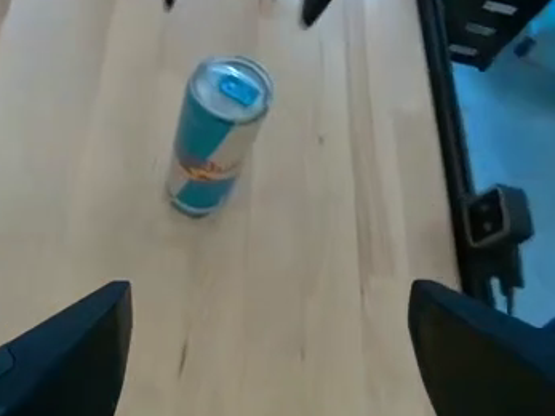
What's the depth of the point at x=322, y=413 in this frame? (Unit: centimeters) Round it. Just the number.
38
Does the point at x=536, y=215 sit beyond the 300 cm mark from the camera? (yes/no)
no
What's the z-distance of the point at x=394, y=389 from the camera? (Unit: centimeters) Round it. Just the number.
40
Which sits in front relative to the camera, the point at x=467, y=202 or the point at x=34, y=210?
point at x=34, y=210
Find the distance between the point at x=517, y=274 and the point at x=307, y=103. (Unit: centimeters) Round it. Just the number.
23
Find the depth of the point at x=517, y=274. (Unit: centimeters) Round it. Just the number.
44
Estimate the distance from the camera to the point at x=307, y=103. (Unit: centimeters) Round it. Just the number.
50
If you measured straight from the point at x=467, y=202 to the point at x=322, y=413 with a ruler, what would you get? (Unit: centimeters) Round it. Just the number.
23
